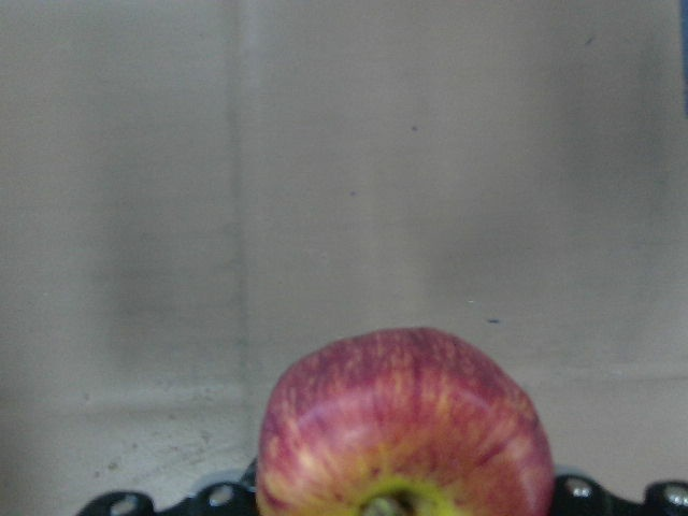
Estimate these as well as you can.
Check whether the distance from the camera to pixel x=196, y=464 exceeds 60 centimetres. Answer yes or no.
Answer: no
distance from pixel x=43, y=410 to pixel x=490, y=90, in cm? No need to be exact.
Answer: 30 centimetres
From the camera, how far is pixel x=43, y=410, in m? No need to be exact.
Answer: 0.27 metres
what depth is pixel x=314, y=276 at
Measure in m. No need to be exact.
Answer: 0.27 metres
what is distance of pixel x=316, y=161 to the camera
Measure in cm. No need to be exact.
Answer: 27 centimetres
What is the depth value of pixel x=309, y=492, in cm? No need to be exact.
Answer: 10 centimetres
